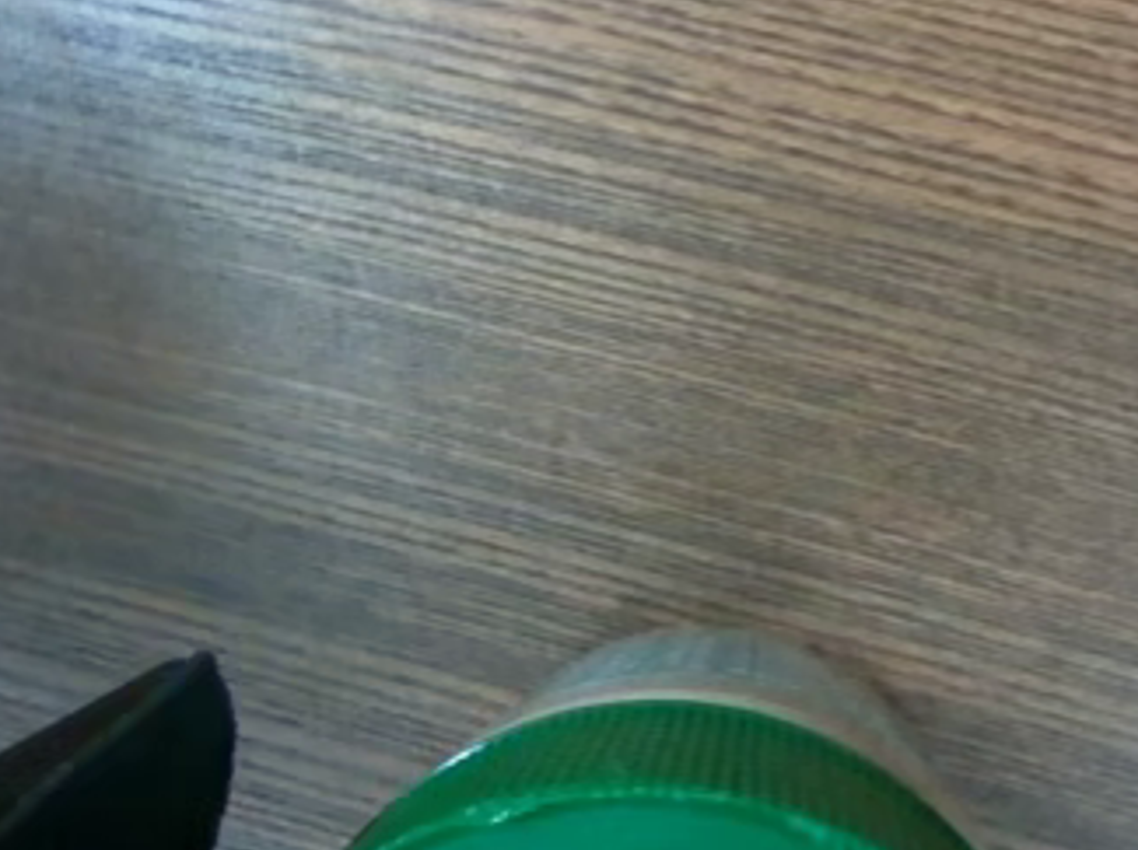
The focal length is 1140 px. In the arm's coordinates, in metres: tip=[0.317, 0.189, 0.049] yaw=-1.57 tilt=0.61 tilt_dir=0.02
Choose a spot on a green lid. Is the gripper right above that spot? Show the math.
Green lid: at (649, 816)
Spot straight below the gripper: (732, 722)
Gap right in the image ≈ -0.005 m
Gap up in the image ≈ -0.001 m
Image right, in the arm's axes = (cos(yaw), sin(yaw)) = (cos(-1.57), sin(-1.57)) = (0.001, -1.000)
Image up, in the arm's axes = (-sin(yaw), cos(yaw)) = (1.000, 0.001)
Move = gap right × image right + gap up × image up = -0.005 × (0.001, -1.000) + (-0.001) × (1.000, 0.001) = (-0.001, 0.005) m
Goal = tip + move = (0.317, 0.189) + (-0.001, 0.005) = (0.316, 0.194) m
Length of the move = √((-0.001)² + 0.005²) = 0.005 m
Lined up (within 0.02 m)? 0.005 < 0.02, so yes
